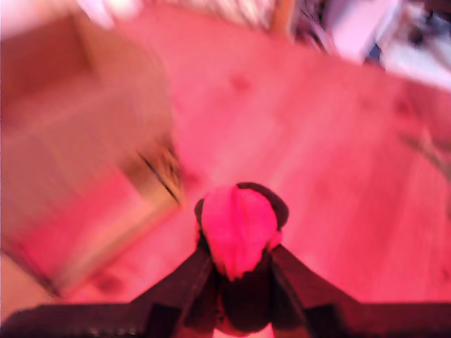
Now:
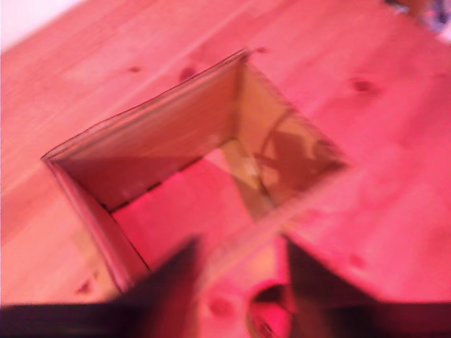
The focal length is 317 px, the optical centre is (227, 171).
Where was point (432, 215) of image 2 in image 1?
[372, 209]
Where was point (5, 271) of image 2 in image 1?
out of view
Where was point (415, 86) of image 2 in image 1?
[342, 118]
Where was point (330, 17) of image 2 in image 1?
[267, 84]
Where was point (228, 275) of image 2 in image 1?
hidden
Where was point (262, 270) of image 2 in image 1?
hidden
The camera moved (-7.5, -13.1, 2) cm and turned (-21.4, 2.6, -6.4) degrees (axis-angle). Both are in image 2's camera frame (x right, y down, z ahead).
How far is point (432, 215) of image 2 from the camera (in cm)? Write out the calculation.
In image 1: (372, 209)
Lens distortion: small
Corrected for the turn = (372, 209) rotated by (21.4, -2.6, 6.4) degrees = (359, 105)
Disparity in y = 105 − 215 = -110 px
Pixels from centre = 105 − 171 = -66 px
Depth = (focal length × move down − pixels from centre × move ahead) ÷ disparity = (317 × (-13.1) − (-66) × 2) ÷ (-110) = (-4152.7 − (-132)) ÷ (-110) = -4020.7 ÷ (-110) = 36.6 cm
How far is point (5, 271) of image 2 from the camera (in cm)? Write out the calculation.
In image 1: out of view, so can't triangulate
Depth by eye ≈ 33.9 cm
